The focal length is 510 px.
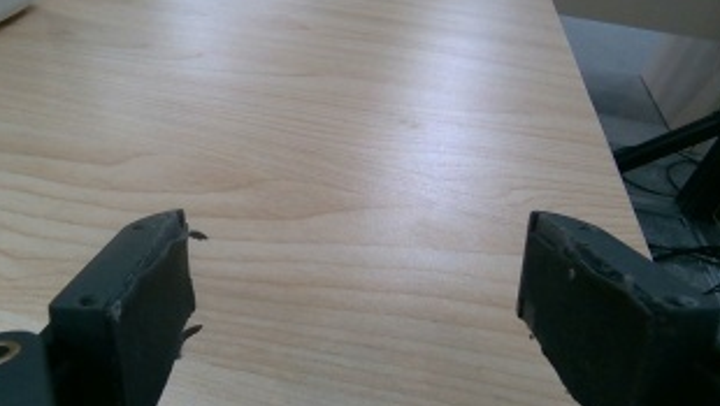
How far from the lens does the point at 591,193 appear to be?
219 mm

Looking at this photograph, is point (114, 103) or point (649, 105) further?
point (649, 105)

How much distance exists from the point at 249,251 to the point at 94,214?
5.8 centimetres

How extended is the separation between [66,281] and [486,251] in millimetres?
139

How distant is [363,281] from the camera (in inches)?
6.44

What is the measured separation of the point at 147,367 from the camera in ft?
0.241

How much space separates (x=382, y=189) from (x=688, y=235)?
129.4 cm

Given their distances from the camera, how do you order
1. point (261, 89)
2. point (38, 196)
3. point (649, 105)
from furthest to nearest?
point (649, 105) > point (261, 89) > point (38, 196)

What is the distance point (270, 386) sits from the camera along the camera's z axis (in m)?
0.130

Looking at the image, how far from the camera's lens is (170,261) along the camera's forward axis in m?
0.084

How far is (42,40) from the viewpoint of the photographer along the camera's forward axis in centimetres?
26.7

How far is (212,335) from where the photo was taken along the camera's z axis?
0.140 m

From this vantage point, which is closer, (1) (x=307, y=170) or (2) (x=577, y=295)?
(2) (x=577, y=295)

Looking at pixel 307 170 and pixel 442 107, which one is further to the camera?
pixel 442 107

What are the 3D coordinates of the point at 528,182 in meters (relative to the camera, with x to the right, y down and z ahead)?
(0.070, -0.009, 0.219)

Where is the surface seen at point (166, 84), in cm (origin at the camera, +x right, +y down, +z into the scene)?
(-9.7, -5.9, 24.6)

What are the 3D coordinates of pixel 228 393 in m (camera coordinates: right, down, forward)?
(-0.034, 0.049, 0.127)

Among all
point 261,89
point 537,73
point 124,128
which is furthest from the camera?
point 537,73

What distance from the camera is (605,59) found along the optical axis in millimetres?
2080

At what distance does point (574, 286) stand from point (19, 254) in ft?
0.520

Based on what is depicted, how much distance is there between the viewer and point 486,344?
15.1 centimetres

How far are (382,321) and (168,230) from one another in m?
0.083

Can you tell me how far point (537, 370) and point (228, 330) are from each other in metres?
0.089
